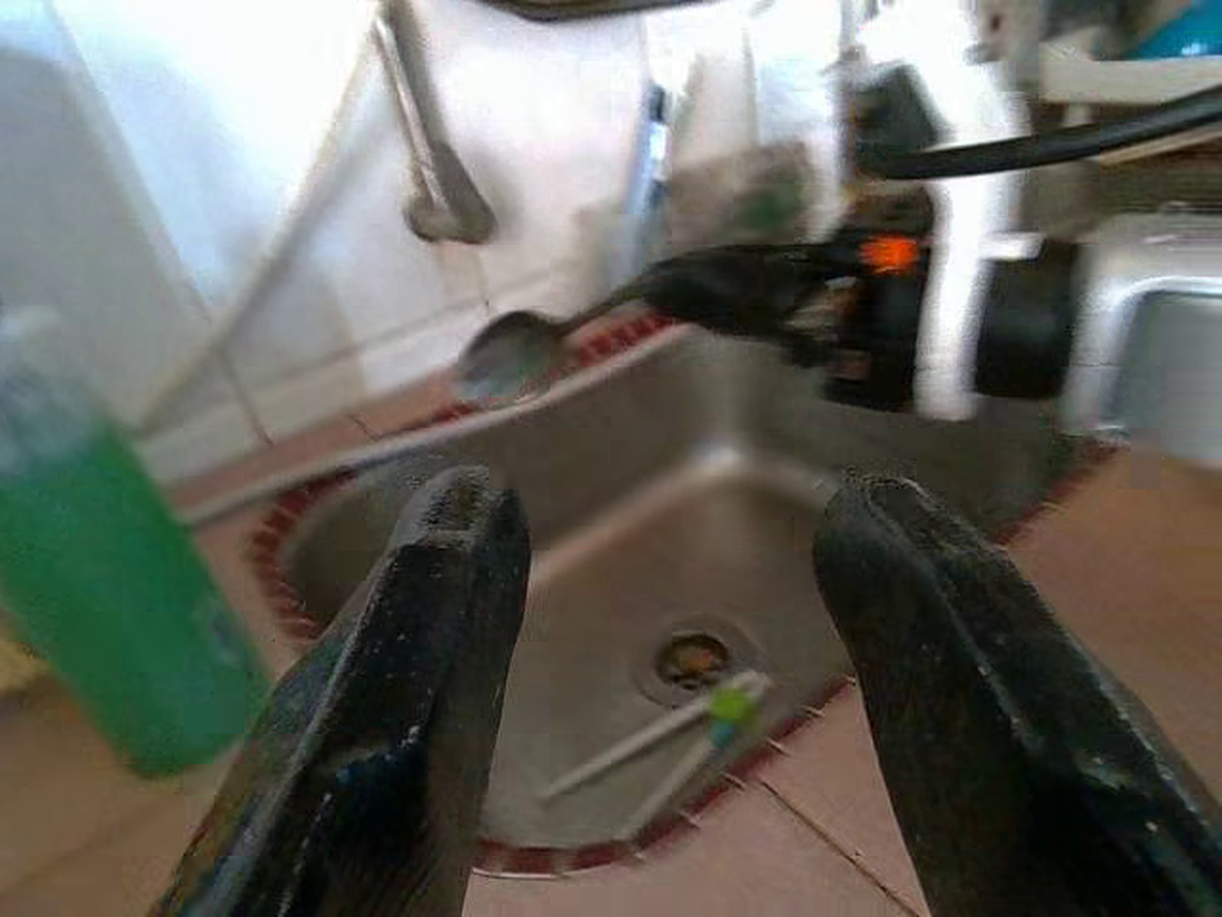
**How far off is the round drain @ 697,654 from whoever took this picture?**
525 millimeters

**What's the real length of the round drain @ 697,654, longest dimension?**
80 millimeters

